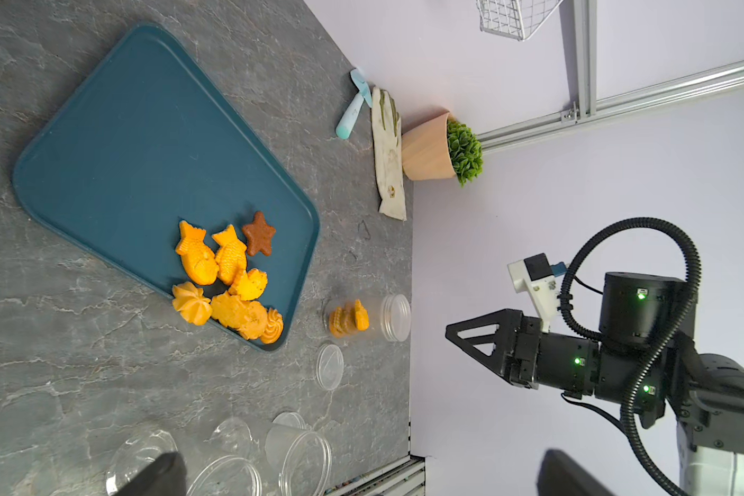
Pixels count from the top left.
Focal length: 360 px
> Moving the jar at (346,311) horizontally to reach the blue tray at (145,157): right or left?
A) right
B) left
B) left
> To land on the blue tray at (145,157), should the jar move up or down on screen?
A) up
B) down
A) up
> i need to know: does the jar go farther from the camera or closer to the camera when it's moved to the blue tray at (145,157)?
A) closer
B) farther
A) closer
